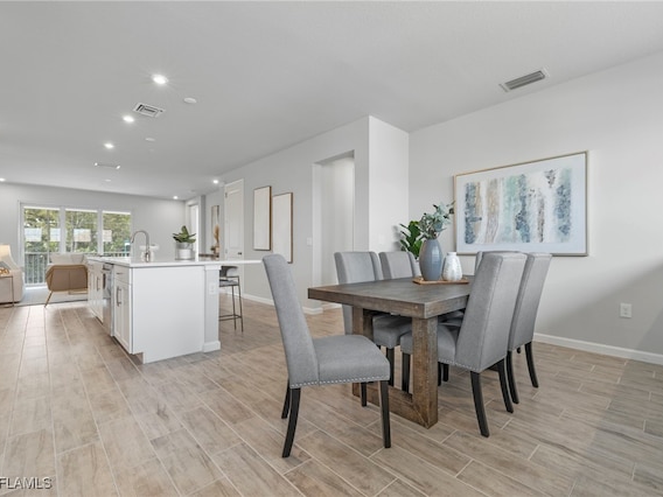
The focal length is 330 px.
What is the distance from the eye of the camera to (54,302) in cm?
607

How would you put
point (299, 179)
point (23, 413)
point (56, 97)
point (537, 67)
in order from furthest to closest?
1. point (299, 179)
2. point (56, 97)
3. point (537, 67)
4. point (23, 413)

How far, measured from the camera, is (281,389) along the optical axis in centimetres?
231

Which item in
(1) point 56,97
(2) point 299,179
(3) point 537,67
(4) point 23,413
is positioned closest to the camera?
(4) point 23,413

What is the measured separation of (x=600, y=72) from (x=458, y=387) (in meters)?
3.14

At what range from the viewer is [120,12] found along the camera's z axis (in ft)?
7.66

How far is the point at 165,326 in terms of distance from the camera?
2.95 metres

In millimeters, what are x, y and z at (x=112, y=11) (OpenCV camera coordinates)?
(-1491, -1625, 2320)

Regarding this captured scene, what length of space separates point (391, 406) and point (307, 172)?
12.5ft

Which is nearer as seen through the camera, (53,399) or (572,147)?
(53,399)

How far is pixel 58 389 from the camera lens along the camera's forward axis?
2367 millimetres

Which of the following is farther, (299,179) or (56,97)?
(299,179)

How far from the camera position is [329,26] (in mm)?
2448

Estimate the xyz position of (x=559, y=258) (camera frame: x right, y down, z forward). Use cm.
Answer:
(229, 10, 321)

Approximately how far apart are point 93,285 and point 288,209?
113 inches

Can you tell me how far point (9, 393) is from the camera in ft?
7.51

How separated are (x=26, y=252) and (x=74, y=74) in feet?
26.0

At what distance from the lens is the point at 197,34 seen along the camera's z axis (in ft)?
8.41

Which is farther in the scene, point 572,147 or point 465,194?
point 465,194

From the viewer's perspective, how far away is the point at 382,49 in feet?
8.90

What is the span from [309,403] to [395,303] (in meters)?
0.98

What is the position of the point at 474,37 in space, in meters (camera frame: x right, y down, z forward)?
(1.12, -1.64, 2.53)

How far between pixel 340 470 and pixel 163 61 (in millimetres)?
3348
